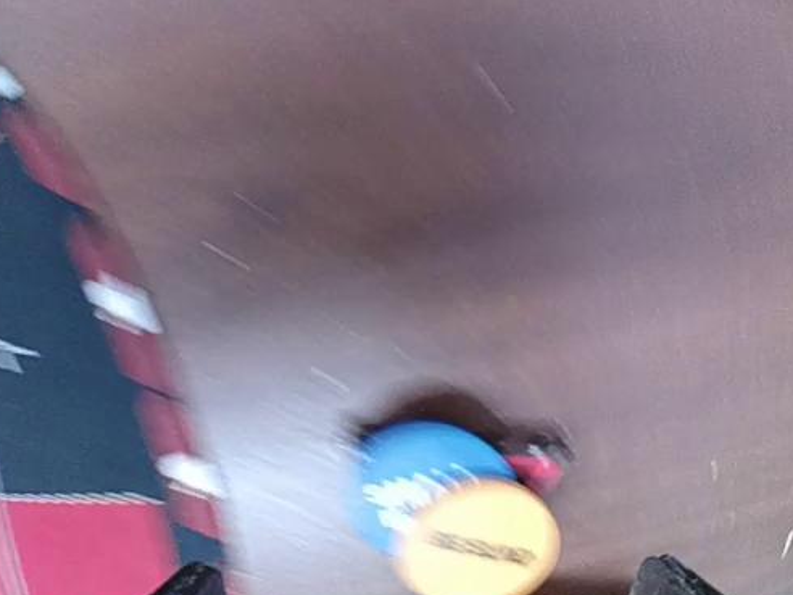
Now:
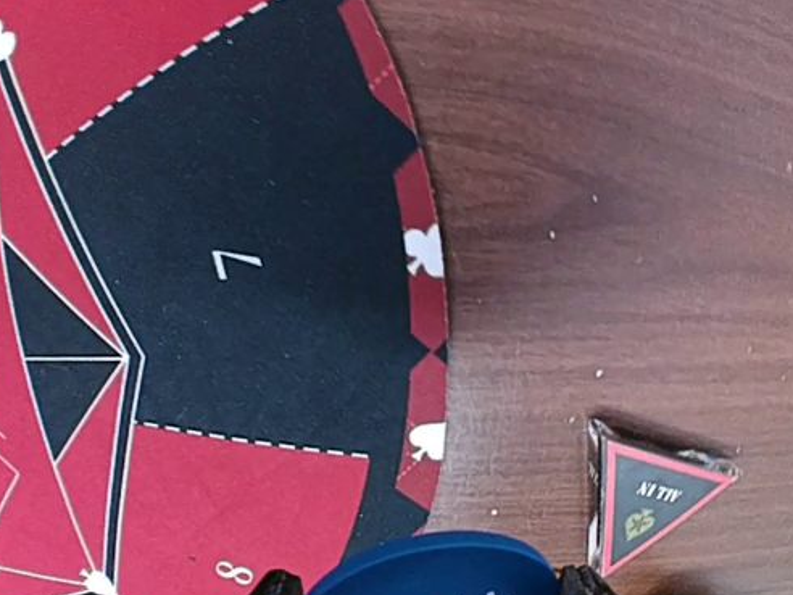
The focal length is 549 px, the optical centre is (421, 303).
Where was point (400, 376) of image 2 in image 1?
[151, 422]
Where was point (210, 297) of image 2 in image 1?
[9, 388]
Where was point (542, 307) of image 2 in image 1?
[247, 330]
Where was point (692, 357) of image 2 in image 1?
[440, 338]
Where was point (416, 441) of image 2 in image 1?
[189, 478]
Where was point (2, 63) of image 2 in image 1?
out of view
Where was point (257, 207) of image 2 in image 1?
[14, 309]
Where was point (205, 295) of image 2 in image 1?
[6, 387]
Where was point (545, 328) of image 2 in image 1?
[258, 349]
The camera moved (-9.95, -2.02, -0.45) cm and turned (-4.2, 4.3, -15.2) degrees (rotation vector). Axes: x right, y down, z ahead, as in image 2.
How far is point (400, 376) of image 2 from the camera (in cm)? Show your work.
Match in image 1: (151, 422)
Lens distortion: too large to triangulate
Depth by eye ≈ 16.1 cm
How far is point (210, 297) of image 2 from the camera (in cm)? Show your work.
Match in image 1: (9, 388)
Lens distortion: too large to triangulate
Depth by eye ≈ 15.0 cm
